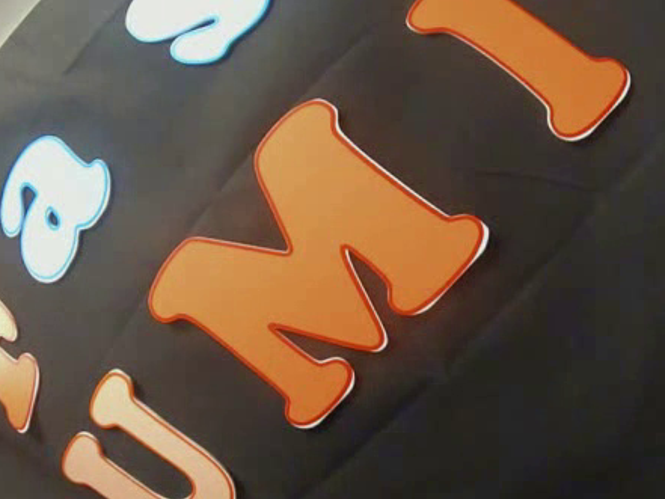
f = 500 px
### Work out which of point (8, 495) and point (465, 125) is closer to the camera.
point (465, 125)

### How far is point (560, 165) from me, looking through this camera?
522 mm

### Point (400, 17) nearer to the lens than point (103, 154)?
yes

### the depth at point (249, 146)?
605 mm

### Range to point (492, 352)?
538 mm

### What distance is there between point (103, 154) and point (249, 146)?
246 mm

